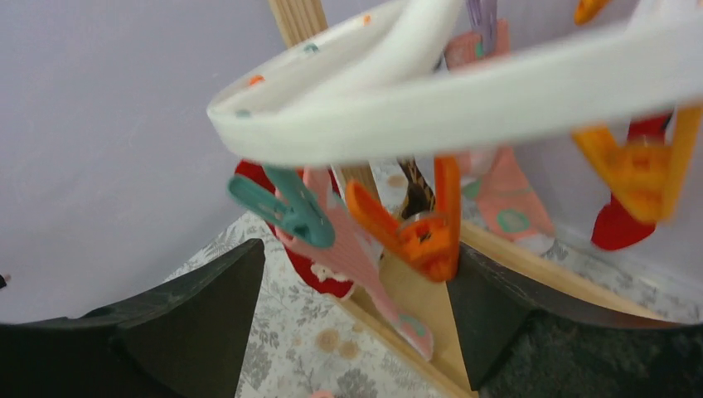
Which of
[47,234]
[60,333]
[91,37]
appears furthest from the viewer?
[47,234]

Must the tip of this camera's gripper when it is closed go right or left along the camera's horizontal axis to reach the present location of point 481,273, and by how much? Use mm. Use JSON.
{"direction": "right", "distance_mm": 38}

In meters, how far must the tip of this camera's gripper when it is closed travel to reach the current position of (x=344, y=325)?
0.473

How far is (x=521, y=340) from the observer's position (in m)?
0.080

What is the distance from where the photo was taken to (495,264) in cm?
10.9

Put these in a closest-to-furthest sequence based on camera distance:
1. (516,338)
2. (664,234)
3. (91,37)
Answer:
1. (516,338)
2. (664,234)
3. (91,37)

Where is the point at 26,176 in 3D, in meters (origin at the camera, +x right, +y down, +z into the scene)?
(-0.527, -0.043, 0.568)

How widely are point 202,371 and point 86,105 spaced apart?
0.667 metres

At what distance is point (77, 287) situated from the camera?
692 mm

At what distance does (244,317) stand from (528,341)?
0.296 feet

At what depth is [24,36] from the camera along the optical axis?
50.4cm

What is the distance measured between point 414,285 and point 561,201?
27.0 cm

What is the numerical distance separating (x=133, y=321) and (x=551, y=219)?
25.87 inches

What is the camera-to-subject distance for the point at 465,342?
0.122 meters

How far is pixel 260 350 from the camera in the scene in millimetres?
595

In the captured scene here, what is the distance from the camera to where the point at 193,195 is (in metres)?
0.778

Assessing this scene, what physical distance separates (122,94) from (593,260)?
2.696ft

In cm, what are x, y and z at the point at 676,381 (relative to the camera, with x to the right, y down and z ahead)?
(4.1, 2.3, 4.5)

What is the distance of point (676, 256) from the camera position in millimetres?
489

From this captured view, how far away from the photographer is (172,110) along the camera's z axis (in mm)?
677

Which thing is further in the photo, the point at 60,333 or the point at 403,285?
the point at 403,285

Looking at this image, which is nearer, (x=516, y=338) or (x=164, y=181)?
(x=516, y=338)

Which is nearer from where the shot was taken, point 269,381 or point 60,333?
point 60,333

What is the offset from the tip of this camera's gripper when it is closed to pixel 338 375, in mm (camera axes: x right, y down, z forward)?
(-24, 240, 386)

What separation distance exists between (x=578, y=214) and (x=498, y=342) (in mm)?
562

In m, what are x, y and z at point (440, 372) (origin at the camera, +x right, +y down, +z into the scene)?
(0.110, 0.218, 0.459)

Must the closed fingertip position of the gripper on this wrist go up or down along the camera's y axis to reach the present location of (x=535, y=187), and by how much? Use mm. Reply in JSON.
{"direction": "up", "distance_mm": 44}
